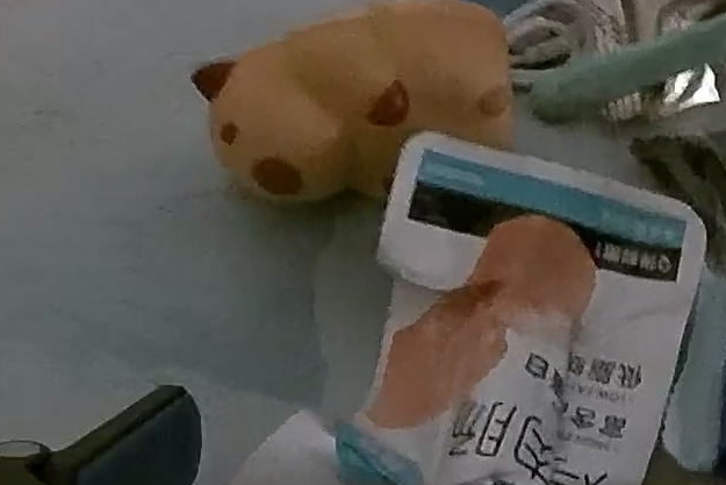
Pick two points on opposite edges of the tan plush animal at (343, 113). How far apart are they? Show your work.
Actual span ≈ 7.3 cm
Edge pixels: (217, 158), (509, 55)
Span in the image = √((509 - 217)² + (158 - 55)²) = 310 px
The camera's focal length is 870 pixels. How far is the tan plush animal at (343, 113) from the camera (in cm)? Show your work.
Depth = focal length × actual span / span in the image = 870 × 7.3 / 310 = 20.5 cm
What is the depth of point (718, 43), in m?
0.23
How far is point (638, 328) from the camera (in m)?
0.19
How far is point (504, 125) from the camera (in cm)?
19.8
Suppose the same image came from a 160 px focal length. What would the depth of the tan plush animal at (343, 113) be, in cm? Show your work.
Depth = focal length × actual span / span in the image = 160 × 7.3 / 310 = 3.8 cm
